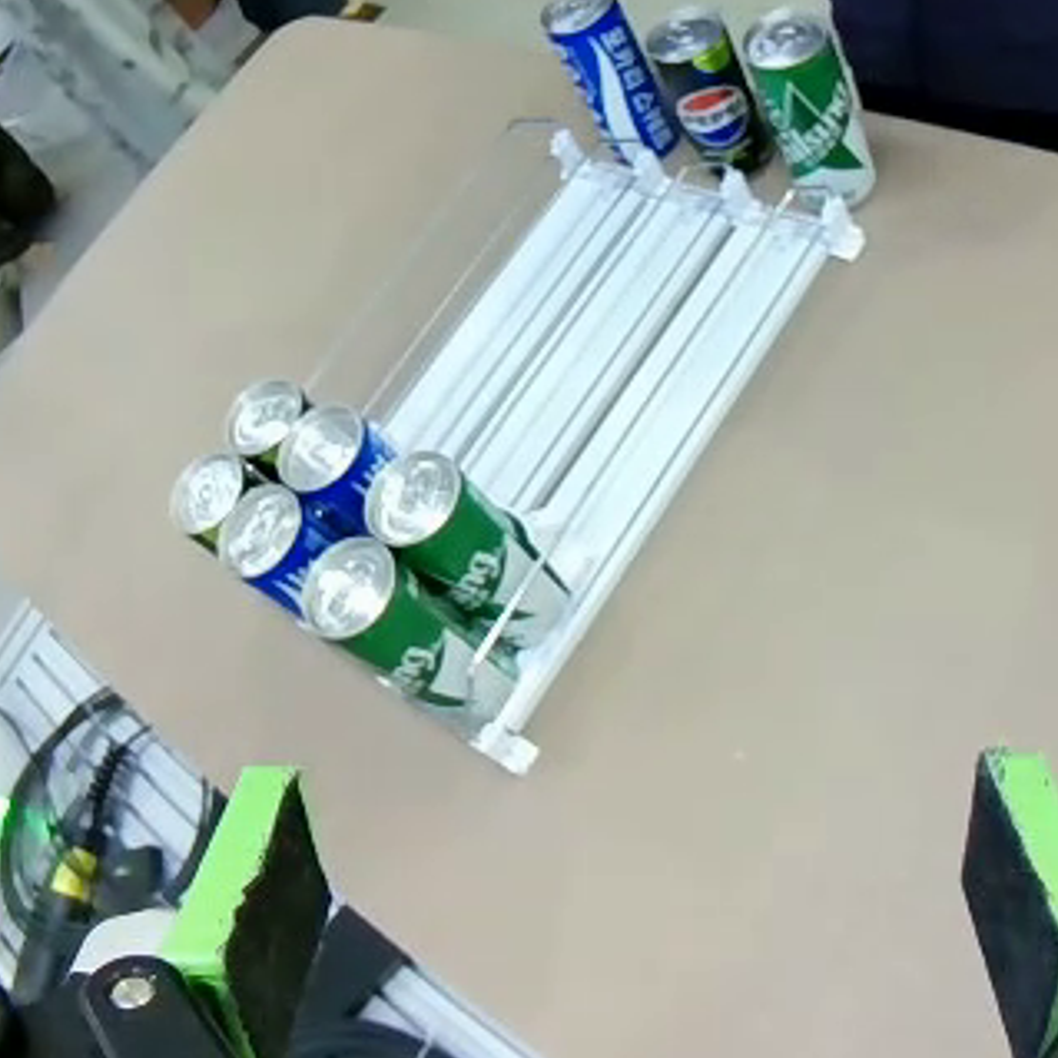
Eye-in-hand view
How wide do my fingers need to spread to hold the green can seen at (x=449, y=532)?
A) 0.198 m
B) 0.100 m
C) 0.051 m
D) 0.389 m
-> C
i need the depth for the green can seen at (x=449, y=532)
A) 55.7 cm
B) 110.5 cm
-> A
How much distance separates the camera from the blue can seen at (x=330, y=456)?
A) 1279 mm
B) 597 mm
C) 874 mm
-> B
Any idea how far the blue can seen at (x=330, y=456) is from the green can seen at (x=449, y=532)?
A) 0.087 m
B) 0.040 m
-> A
